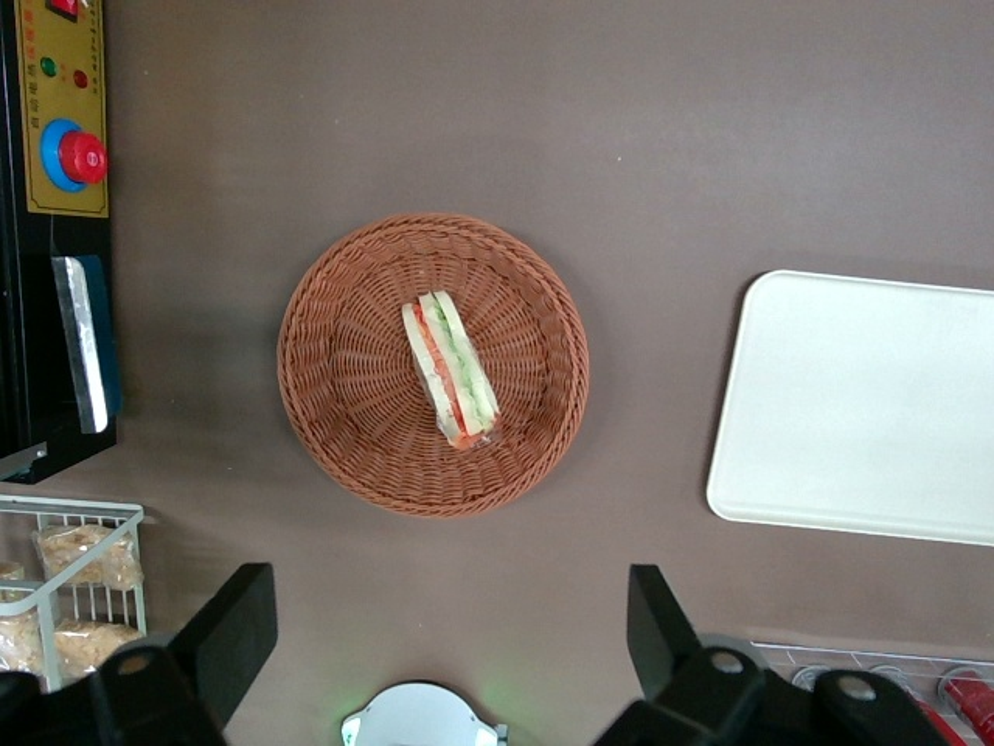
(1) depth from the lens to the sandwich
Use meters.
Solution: It's about 0.524 m away.
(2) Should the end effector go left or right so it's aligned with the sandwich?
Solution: Left, no doubt.
